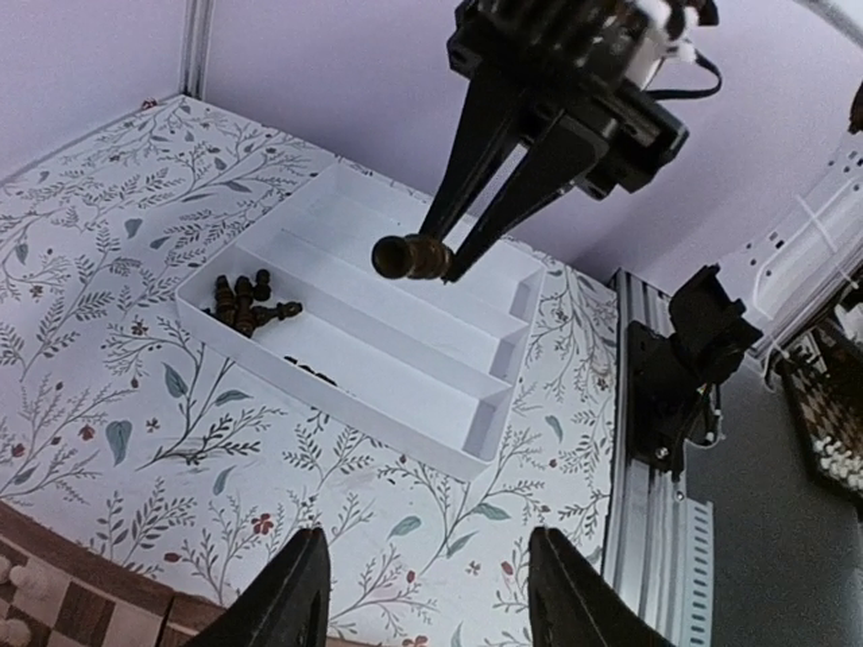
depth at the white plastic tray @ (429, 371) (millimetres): 374
